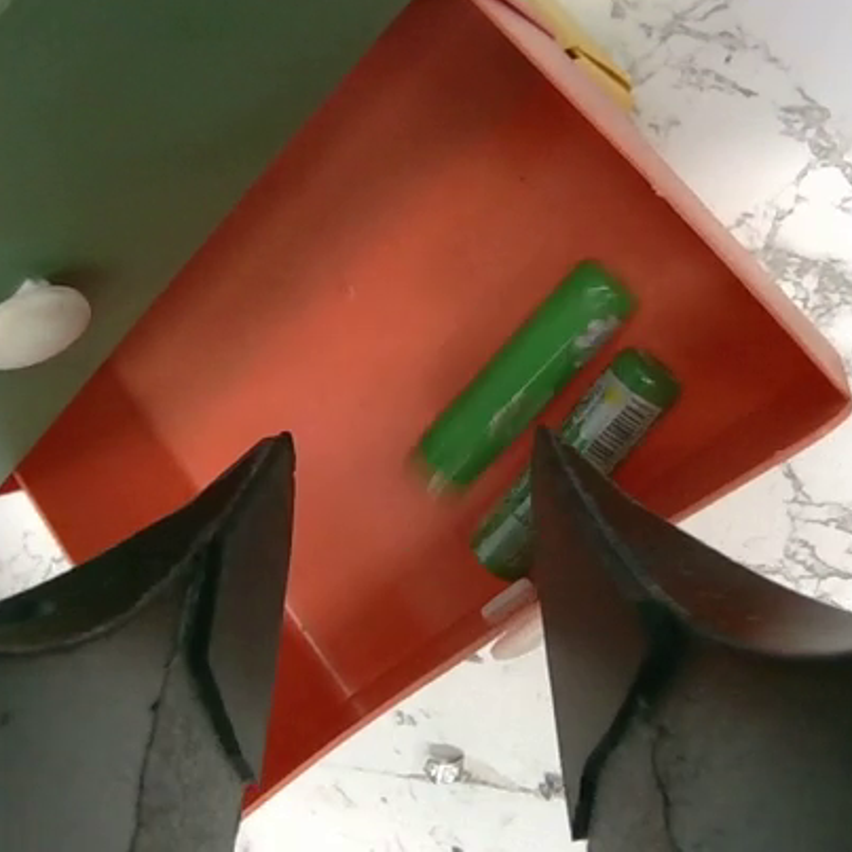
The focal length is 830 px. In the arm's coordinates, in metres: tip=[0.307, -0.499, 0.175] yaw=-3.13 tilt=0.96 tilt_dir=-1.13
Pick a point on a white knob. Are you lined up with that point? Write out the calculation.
White knob: pixel (28, 322)
Spot straight below the gripper: (574, 407)
Gap right in the image ≈ -0.059 m
Gap up in the image ≈ 0.024 m
Image right, in the arm's axes = (cos(yaw), sin(yaw)) = (cos(-3.13), sin(-3.13)) = (-1.000, -0.012)
Image up, in the arm's axes = (-sin(yaw), cos(yaw)) = (0.012, -1.000)
Move = gap right · image right + gap up · image up = -0.059 · (-1.000, -0.012) + 0.024 · (0.012, -1.000) = (0.059, -0.023) m
Goal = tip + move = (0.307, -0.499) + (0.059, -0.023) = (0.366, -0.522) m
Distance to move = √(0.059² + (-0.023)²) = 0.063 m
Lined up (within 0.02 m)? 0.063 ≥ 0.02, so no
